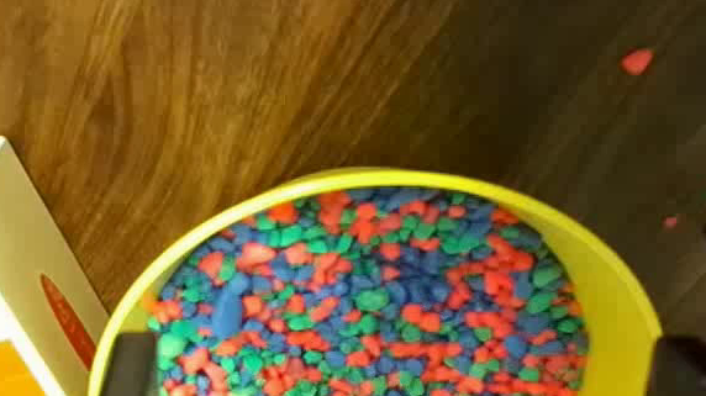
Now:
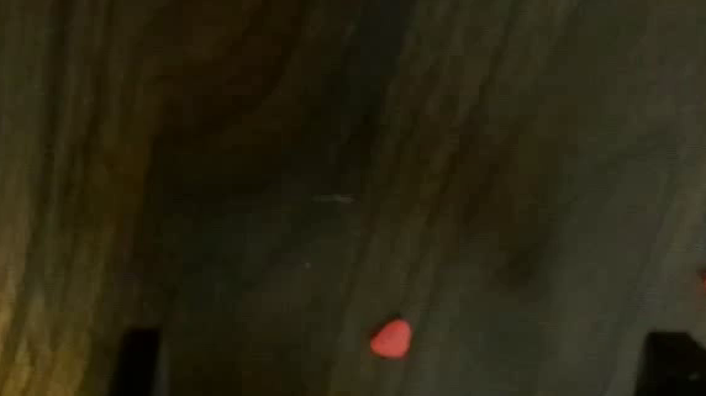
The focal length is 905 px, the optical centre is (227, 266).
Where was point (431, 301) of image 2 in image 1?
[668, 44]
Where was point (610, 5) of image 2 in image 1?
out of view
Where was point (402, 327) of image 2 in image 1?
[646, 54]
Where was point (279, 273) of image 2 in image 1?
out of view
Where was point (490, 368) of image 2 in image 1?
[684, 99]
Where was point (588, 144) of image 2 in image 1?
out of view
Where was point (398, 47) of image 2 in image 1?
out of view
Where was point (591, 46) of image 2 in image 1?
out of view
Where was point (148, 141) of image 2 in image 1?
out of view
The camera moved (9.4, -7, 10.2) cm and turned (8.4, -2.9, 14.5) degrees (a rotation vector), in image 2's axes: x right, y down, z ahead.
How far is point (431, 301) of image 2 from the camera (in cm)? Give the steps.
In image 1: (668, 44)
Lens distortion: small
Without the rotation = (668, 44) rotated by (-8.4, 2.9, -14.5) degrees = (657, 69)
Parallax in y = 69 - 301 = -232 px
Pixels from centre = 69 - 266 = -197 px
Depth = (focal length * move down - pixels from centre * move ahead) / parallax = (905 * (-7) - (-197) * 10.2) / (-232) = (-6335 - (-2009.4)) / (-232) = -4325.6 / (-232) = 18.6 cm
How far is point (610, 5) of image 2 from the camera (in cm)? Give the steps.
In image 1: out of view, so can't triangulate
Estimated depth: about 16.1 cm
